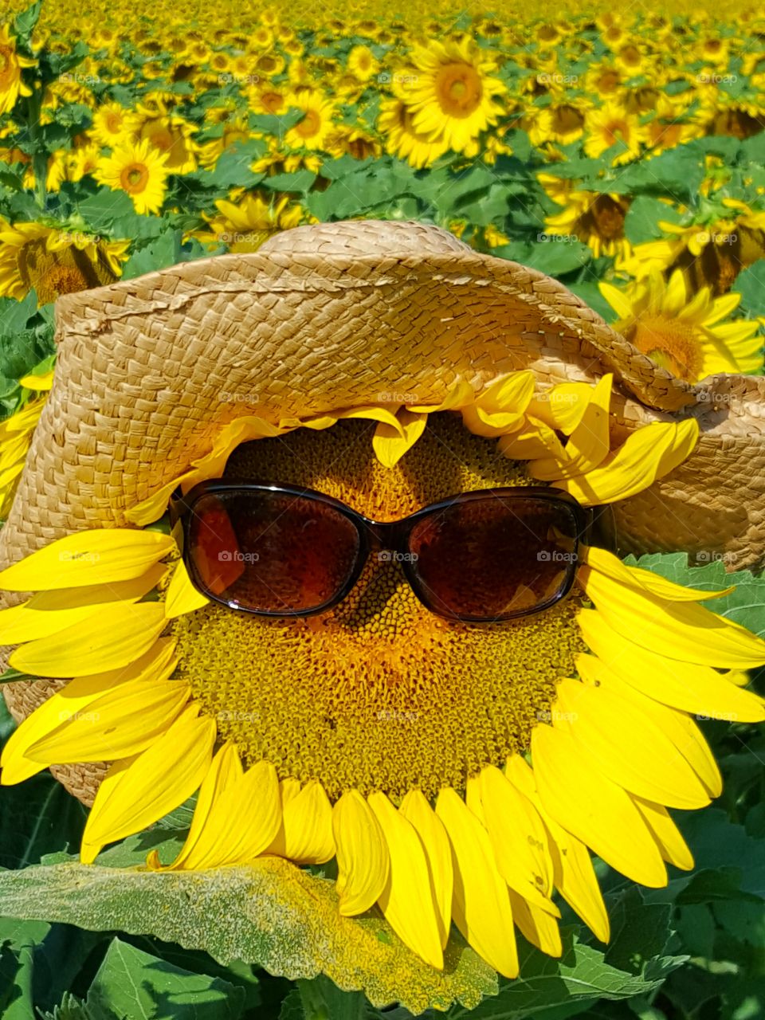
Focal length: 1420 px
Tell me if the dark tinted lens @ (270, 549) is nearer to the camera than 47 inches.
yes

What's the distance from my viewpoint to the sunglasses? Tell me briefly.
Somewhere near 19.7 inches.

Depth of the sunflower center disk @ (376, 637) from the viewer? Tell me briefly.
Roughly 20.5 inches.

Let me know the depth of the yellow petal @ (478, 886). Tell me briefly.
Estimated at 19.7 inches.

